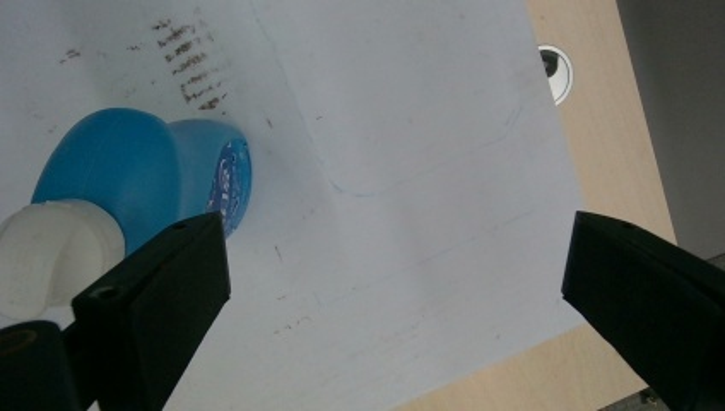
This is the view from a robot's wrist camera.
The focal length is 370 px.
Does pixel column 513, row 261 fall at a range of less than 50 cm from the camera?
[A] No [B] Yes
Answer: B
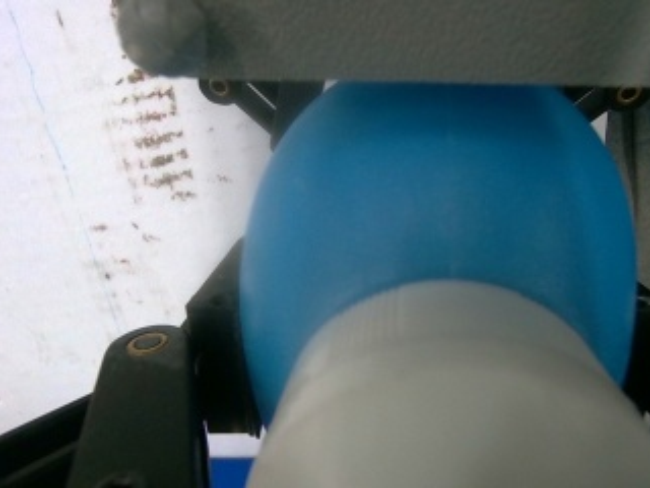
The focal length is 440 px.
Does the white cap at pixel column 462, row 397 fall at a range of less than 9 cm from the camera?
[A] Yes [B] No
Answer: A
